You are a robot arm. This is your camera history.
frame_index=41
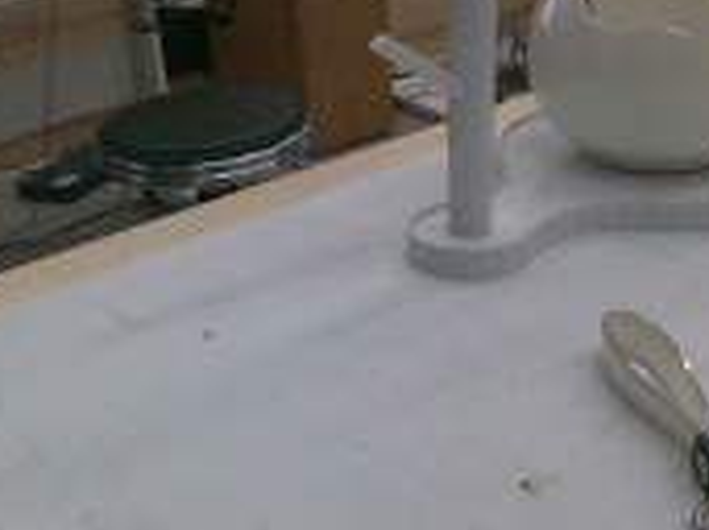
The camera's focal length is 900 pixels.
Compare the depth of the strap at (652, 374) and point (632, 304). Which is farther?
Point (632, 304).

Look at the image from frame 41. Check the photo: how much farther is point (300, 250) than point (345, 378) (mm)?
104 millimetres.

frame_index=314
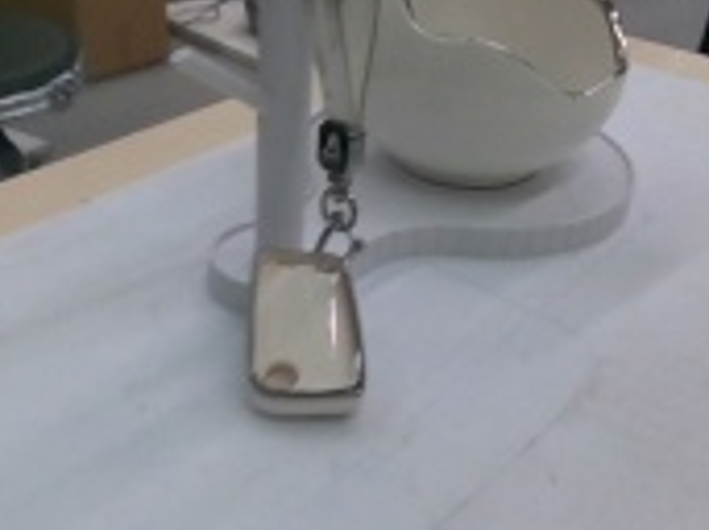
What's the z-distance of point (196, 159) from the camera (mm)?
477 millimetres.

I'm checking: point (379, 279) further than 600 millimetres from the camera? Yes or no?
No.

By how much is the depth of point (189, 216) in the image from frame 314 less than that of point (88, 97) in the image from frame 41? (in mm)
1704 millimetres.

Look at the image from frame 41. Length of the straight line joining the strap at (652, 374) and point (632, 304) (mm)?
73 millimetres.

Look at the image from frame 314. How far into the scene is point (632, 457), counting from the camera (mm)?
310 millimetres.

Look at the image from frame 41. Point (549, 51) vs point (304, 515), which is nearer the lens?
Point (304, 515).

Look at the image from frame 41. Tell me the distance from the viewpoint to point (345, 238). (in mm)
462 millimetres.

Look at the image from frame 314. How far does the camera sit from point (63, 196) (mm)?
469 millimetres.

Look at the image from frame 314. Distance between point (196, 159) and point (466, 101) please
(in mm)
155 millimetres.

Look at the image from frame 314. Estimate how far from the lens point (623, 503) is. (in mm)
290 millimetres.

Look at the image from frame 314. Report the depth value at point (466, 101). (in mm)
394 millimetres.

